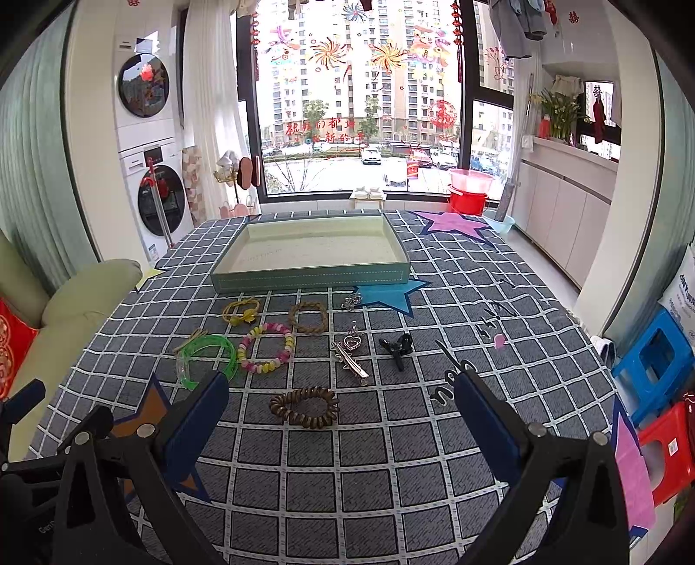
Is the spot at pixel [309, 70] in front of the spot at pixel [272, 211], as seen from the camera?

Yep.

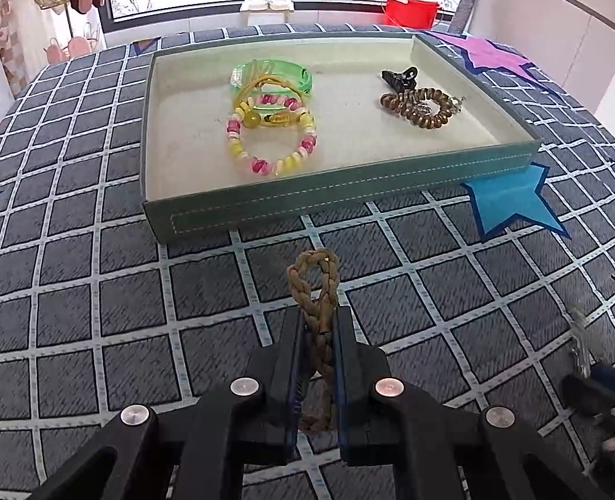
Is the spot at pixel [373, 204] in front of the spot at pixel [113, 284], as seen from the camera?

Nope.

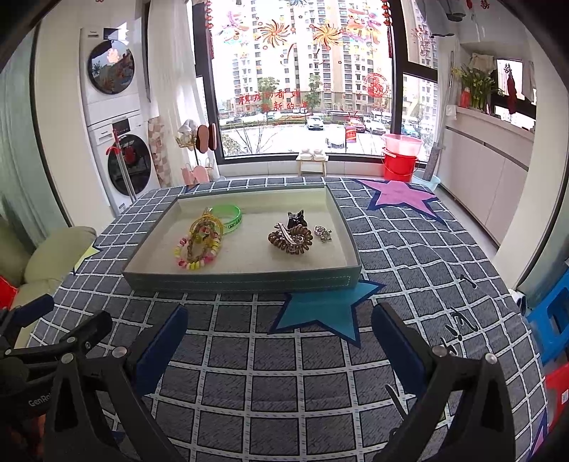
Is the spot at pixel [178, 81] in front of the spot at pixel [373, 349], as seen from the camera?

Nope.

